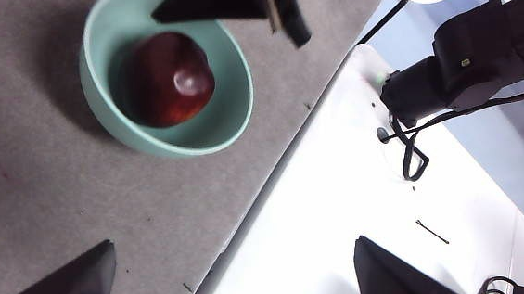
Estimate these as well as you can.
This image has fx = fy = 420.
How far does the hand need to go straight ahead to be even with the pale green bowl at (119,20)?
about 20.5 cm

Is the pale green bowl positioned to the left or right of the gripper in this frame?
left

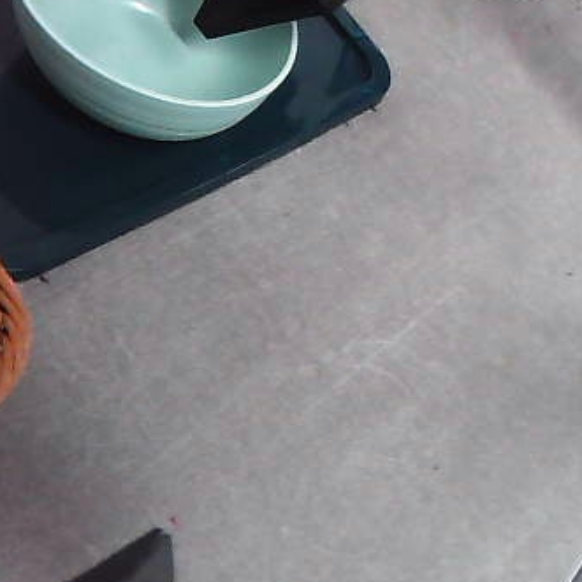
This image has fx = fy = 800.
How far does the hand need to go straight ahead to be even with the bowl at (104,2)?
about 31.4 cm

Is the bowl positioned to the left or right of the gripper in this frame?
left

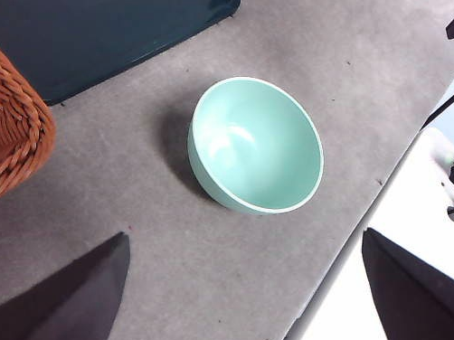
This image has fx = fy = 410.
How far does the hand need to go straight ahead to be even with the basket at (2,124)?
about 13.9 cm

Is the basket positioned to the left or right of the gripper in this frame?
left

